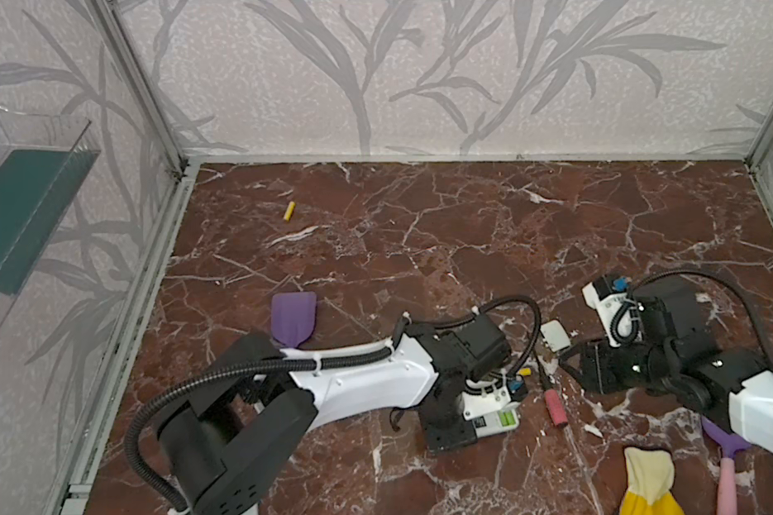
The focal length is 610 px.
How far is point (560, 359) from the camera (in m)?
0.843
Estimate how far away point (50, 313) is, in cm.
90.2
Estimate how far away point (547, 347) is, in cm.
98.0
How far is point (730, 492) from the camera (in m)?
0.826
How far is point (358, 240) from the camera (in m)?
1.124
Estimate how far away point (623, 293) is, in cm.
77.9
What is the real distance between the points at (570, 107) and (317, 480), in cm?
80.5
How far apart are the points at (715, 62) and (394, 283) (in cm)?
71.6
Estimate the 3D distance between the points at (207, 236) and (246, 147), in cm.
23.4
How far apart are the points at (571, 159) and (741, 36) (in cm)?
38.5
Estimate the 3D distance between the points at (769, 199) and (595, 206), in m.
0.379
